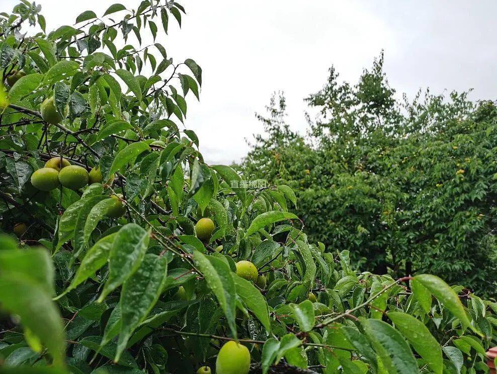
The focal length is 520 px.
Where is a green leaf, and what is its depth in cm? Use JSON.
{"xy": [140, 296], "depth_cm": 41.6}
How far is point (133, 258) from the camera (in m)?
0.42
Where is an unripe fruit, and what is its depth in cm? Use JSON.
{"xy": [73, 177], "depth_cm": 64.0}
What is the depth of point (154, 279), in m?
0.43
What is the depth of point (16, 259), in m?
0.30
